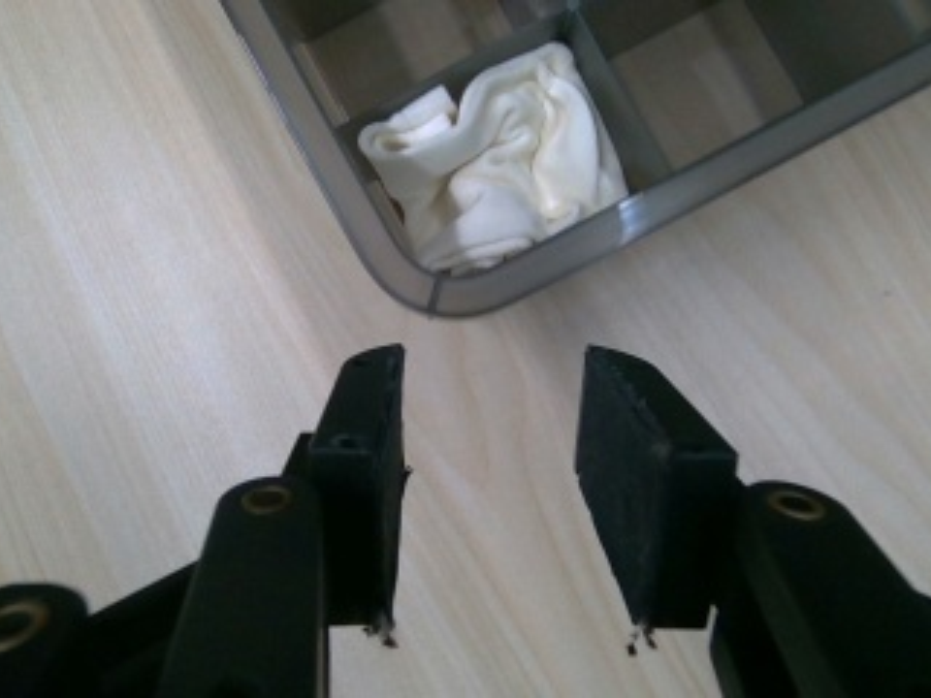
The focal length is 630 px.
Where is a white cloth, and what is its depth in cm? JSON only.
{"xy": [496, 170], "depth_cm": 18.7}
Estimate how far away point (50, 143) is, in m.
0.23
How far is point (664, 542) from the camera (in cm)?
7.2
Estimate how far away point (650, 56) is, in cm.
22.1
